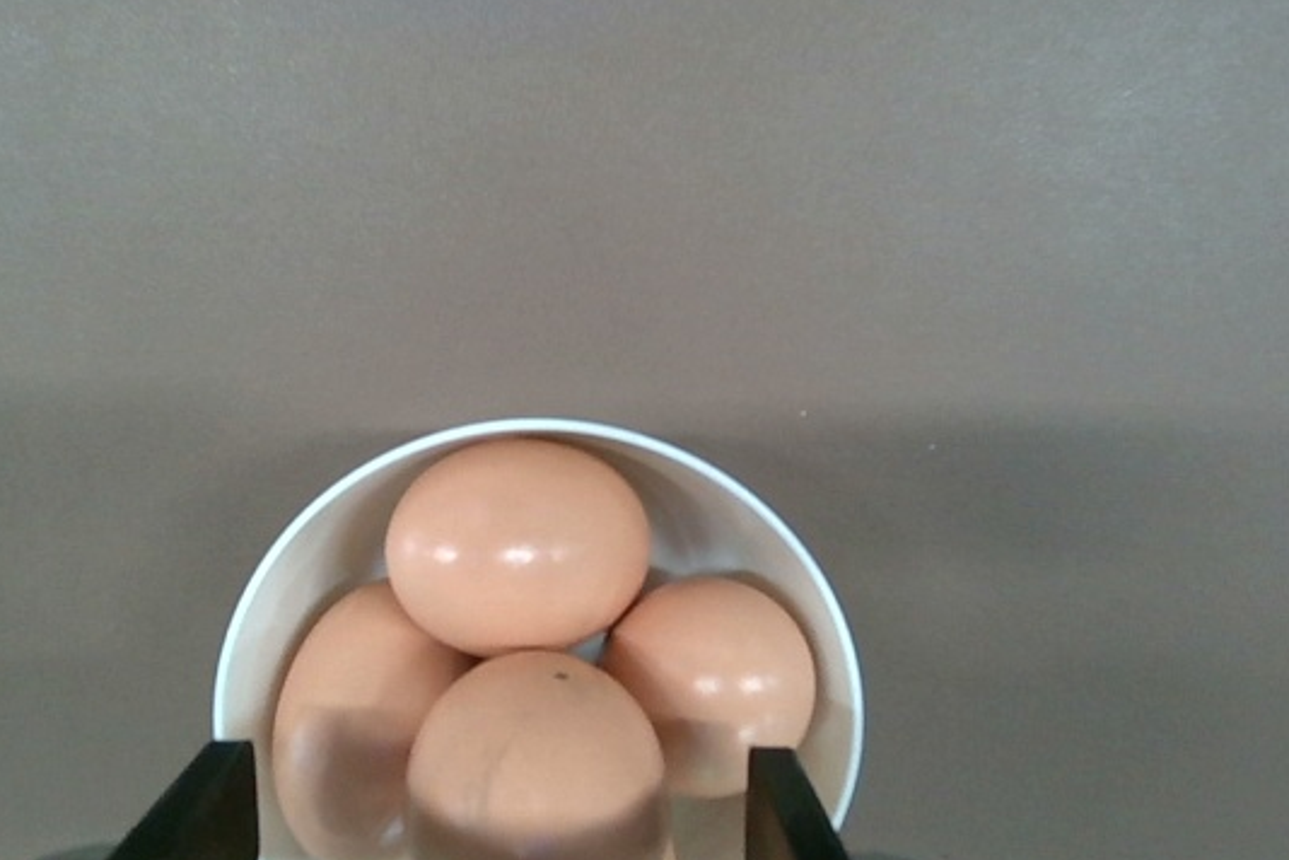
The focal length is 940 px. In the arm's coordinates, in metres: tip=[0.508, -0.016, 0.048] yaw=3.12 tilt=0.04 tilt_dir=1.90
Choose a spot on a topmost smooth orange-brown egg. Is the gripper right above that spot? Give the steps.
Topmost smooth orange-brown egg: pixel (534, 798)
Where the gripper would land: (509, 774)
Gap right in the image ~ 0.005 m
Gap up in the image ~ 0.007 m, after correcting for the viewing angle (in raw pixels, the point is below the landing spot)
Image right, in the arm's axes = (cos(yaw), sin(yaw)) = (cos(3.12), sin(3.12)) = (-1.000, 0.022)
Image up, in the arm's axes = (-sin(yaw), cos(yaw)) = (-0.022, -1.000)
Move = gap right * image right + gap up * image up = 0.005 * (-1.000, 0.022) + 0.007 * (-0.022, -1.000) = (-0.005, -0.007) m
New position = tip + move = (0.508, -0.016) + (-0.005, -0.007) = (0.503, -0.023) m
Distance to move = sqrt((-0.005)**2 + (-0.007)**2) = 0.009 m
Lined up (within 0.02 m)? 0.009 < 0.02, so yes
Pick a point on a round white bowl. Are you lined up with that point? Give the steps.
Round white bowl: pixel (331, 551)
Where the gripper would land: (509, 774)
Gap right in the image ~ -0.035 m
Gap up in the image ~ 0.034 m
Image right, in the arm's axes = (cos(yaw), sin(yaw)) = (cos(3.12), sin(3.12)) = (-1.000, 0.022)
Image up, in the arm's axes = (-sin(yaw), cos(yaw)) = (-0.022, -1.000)
Move = gap right * image right + gap up * image up = -0.035 * (-1.000, 0.022) + 0.034 * (-0.022, -1.000) = (0.034, -0.035) m
New position = tip + move = (0.508, -0.016) + (0.034, -0.035) = (0.542, -0.051) m
Distance to move = sqrt(0.034**2 + (-0.035)**2) = 0.049 m
Lined up (within 0.02 m)? 0.049 >= 0.02, so no
